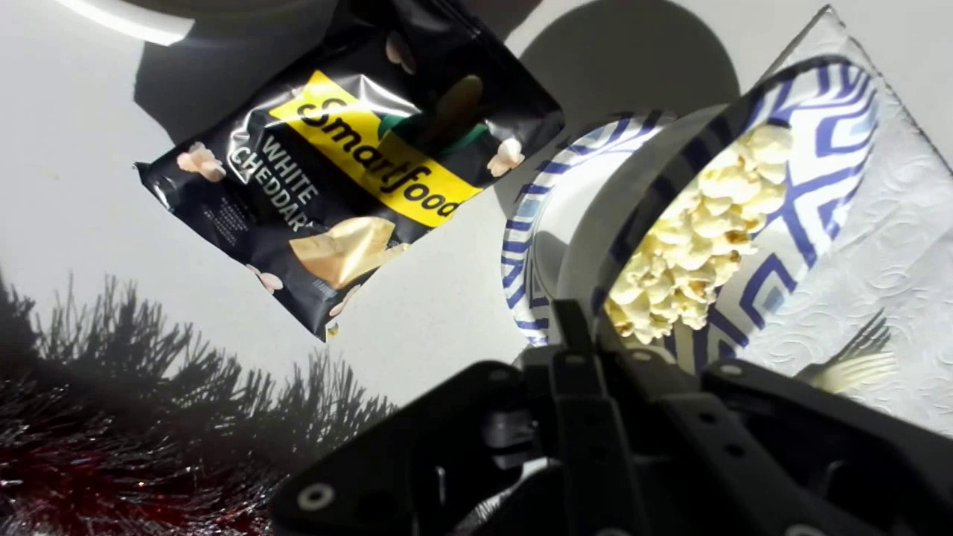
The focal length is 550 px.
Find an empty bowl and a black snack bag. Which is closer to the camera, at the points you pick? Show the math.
Empty bowl: at (529, 222), depth ≈ 27.8 cm
Black snack bag: at (358, 164), depth ≈ 23.7 cm
Comparison: 23.7 < 27.8
Answer: black snack bag
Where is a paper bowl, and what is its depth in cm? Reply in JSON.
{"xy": [812, 179], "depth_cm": 20.1}
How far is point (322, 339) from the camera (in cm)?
29.6
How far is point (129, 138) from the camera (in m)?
0.273
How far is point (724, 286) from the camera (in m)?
0.218
